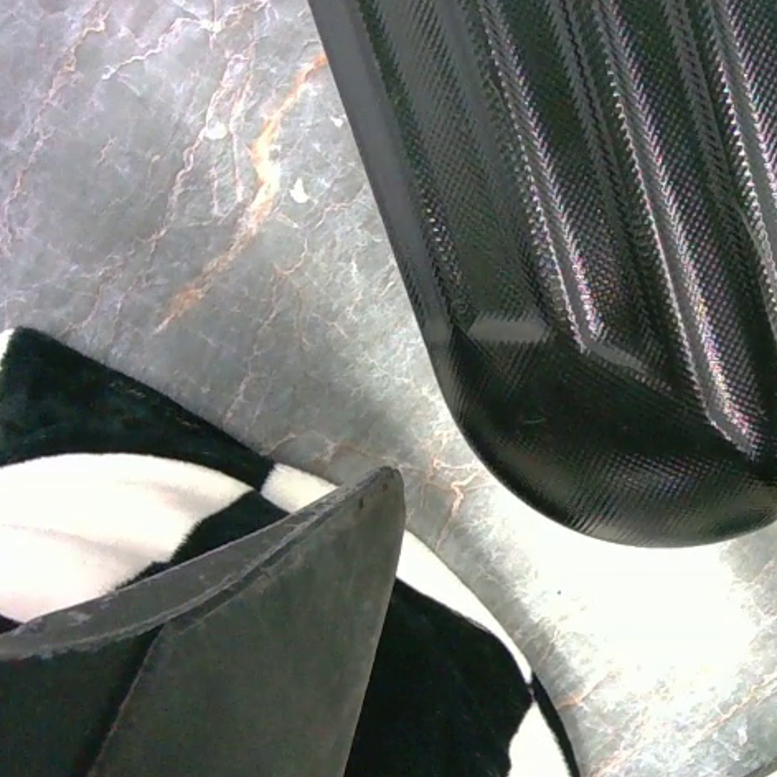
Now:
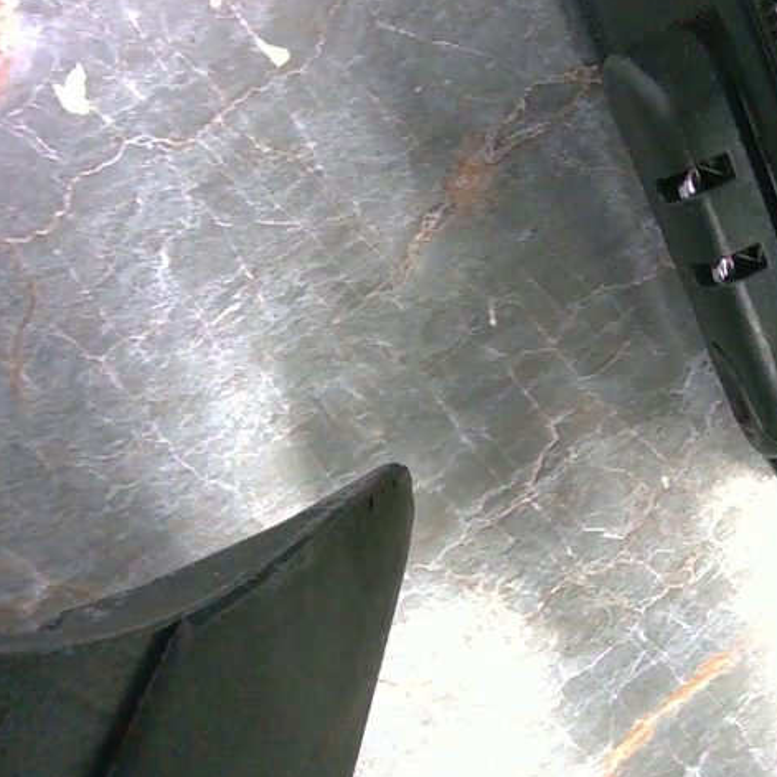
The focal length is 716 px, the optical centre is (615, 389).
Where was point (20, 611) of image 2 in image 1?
[324, 461]
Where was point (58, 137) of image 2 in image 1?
[296, 216]
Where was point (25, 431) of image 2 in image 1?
[309, 367]
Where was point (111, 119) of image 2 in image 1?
[317, 200]
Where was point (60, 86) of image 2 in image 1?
[292, 190]
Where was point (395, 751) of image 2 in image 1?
[525, 521]
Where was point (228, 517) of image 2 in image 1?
[411, 396]
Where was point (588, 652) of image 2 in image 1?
hidden
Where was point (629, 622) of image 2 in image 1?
hidden
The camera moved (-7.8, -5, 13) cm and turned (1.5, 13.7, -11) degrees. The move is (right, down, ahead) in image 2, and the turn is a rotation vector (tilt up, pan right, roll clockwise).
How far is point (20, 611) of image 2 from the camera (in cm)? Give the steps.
In image 1: (324, 461)
Lens distortion: too large to triangulate
Depth ≈ 18.5 cm
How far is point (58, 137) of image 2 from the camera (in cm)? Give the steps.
In image 1: (296, 216)
Lens distortion: small
Without the rotation = (296, 216) rotated by (-1.5, -13.7, 11) degrees = (112, 129)
Disparity in x = 112 - 58 = 54 px
Pixels from centre = 112 - 615 = -503 px
Depth = (focal length · move right - pixels from centre · move ahead) / disparity = (716 · (-7.8) - (-503) · 13) / 54 = (-5584.8 - (-6539)) / 54 = 954.2 / 54 = 17.7 cm
